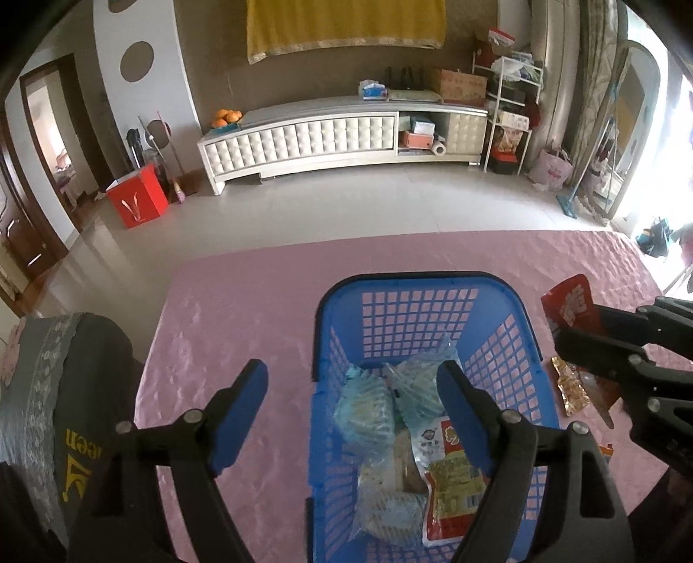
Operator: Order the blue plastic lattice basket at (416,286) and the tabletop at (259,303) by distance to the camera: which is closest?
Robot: The blue plastic lattice basket.
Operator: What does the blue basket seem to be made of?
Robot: Plastic
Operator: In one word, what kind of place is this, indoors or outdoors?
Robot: Indoors
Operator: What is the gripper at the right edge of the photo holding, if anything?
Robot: It is holding a shiny red packet.
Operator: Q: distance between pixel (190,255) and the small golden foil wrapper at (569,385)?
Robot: 1426mm.
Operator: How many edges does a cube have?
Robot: A cube has twelve edges.
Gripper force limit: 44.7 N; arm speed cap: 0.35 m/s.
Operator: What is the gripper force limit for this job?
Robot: 44.7 N
